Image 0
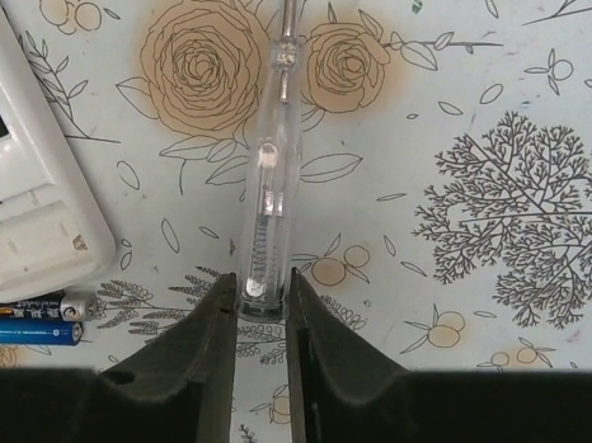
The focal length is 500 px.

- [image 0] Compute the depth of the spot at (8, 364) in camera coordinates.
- 19.1 cm
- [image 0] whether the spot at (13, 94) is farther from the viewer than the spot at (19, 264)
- no
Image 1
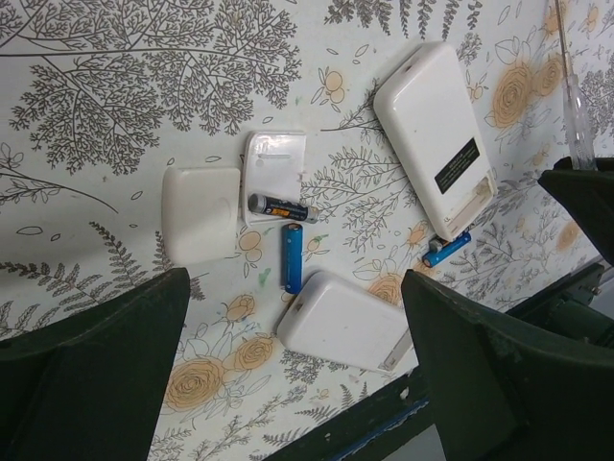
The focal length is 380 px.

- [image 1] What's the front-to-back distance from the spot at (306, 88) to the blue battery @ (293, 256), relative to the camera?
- 2.9 cm
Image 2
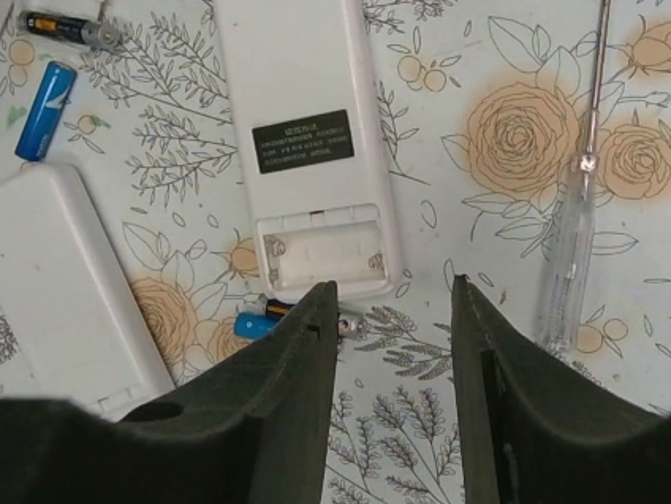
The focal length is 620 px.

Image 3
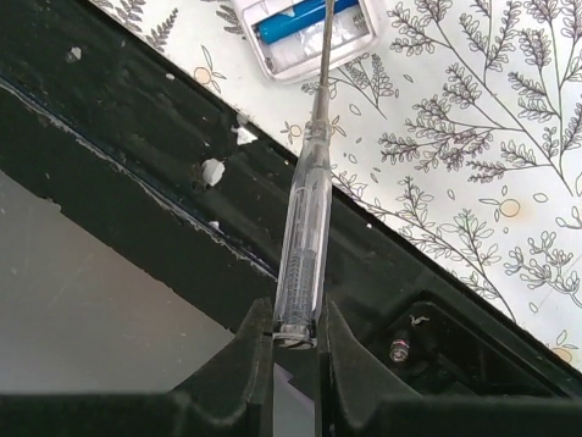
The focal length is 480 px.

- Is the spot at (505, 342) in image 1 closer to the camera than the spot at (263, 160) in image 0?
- yes
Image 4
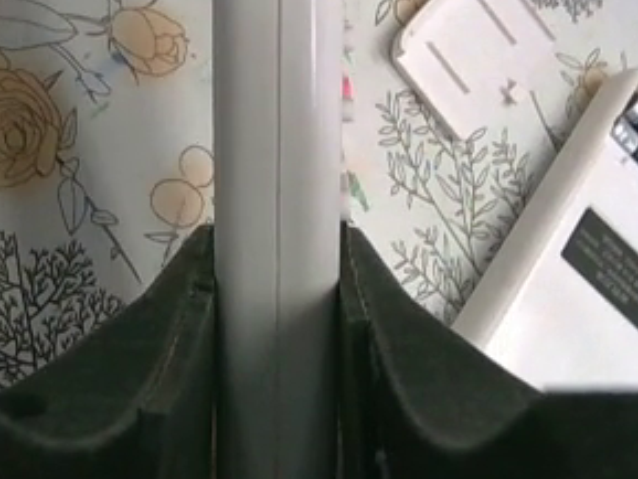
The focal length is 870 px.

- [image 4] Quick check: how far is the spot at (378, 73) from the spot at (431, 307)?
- 6.2 cm
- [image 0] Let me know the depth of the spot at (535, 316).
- 17.5 cm
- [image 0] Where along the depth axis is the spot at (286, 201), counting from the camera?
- 12.7 cm
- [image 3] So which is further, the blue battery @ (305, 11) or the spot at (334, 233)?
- the spot at (334, 233)
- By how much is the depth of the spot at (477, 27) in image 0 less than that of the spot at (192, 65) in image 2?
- 10.9 cm
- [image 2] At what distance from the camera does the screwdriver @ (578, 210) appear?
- 21.5 cm
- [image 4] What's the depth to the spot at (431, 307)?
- 22.8 cm
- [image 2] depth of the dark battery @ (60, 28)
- 25.3 cm
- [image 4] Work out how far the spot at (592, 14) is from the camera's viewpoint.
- 26.0 cm
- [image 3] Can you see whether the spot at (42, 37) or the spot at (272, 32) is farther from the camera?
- the spot at (42, 37)
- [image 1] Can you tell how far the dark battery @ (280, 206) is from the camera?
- 19.4 cm
